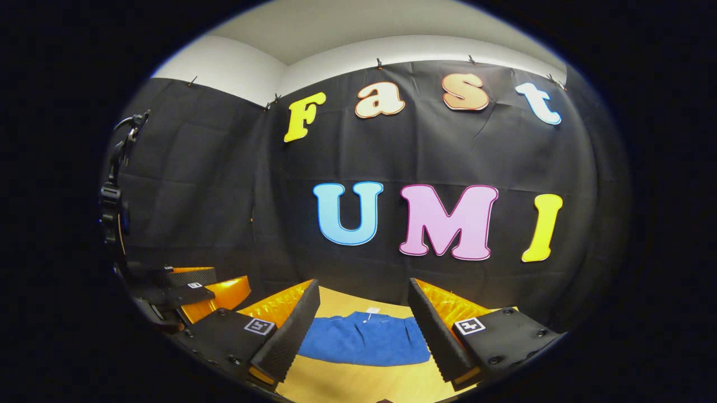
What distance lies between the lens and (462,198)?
0.563 meters

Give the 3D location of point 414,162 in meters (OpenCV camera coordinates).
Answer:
(0.208, -0.190, 0.649)

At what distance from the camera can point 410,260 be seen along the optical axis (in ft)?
2.254

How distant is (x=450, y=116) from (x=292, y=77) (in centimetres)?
136.3

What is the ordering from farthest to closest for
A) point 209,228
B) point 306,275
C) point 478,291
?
point 306,275
point 209,228
point 478,291

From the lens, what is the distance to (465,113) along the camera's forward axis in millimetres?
522

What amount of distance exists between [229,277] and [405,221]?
0.982m

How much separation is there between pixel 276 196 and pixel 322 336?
2.976ft

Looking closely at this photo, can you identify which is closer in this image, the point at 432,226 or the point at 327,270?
the point at 432,226

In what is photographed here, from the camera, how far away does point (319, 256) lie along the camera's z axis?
921 mm

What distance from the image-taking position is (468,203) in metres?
0.554

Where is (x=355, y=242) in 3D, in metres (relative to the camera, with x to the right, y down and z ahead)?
(-0.021, 0.186, 0.806)

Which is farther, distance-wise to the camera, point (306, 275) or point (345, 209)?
point (306, 275)

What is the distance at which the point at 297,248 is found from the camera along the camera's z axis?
0.995m

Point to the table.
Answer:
[358, 384]

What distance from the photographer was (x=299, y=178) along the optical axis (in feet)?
3.059

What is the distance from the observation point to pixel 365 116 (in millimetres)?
735

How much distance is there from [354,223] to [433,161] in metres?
0.451
